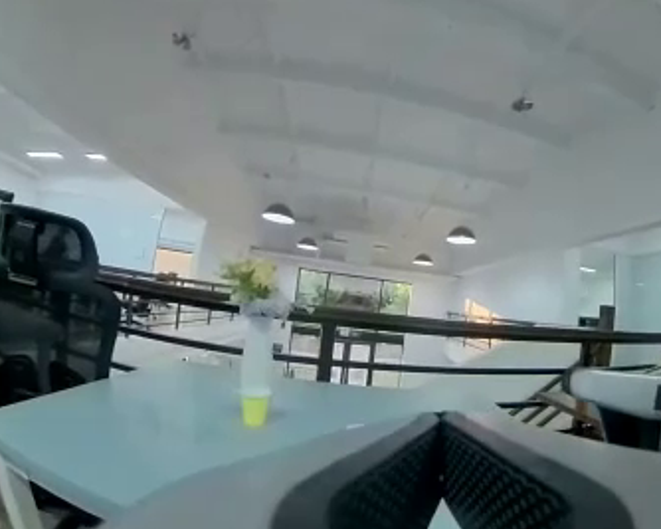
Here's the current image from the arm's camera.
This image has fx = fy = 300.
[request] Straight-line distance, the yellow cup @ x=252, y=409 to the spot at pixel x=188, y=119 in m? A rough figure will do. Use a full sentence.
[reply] Taking depth into account, the yellow cup @ x=252, y=409 and the spot at pixel x=188, y=119 are 4.9 metres apart.
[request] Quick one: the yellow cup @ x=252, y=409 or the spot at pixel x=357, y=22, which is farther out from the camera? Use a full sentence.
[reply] From the camera's viewpoint, the farther of the spot at pixel x=357, y=22 and the yellow cup @ x=252, y=409 is the spot at pixel x=357, y=22.
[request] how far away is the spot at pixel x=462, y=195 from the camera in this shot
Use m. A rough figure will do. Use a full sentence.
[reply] The estimated depth of the spot at pixel x=462, y=195 from the camera is 5.2 metres.
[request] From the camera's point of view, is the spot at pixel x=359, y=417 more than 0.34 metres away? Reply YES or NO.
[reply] YES
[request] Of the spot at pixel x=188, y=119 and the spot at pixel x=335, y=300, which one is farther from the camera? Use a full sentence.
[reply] Comparing the spot at pixel x=335, y=300 with the spot at pixel x=188, y=119, the object at greater depth is the spot at pixel x=335, y=300.
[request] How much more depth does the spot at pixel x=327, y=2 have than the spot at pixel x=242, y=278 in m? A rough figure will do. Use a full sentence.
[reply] How much farther the spot at pixel x=327, y=2 is than the spot at pixel x=242, y=278 from the camera: 1.5 metres.
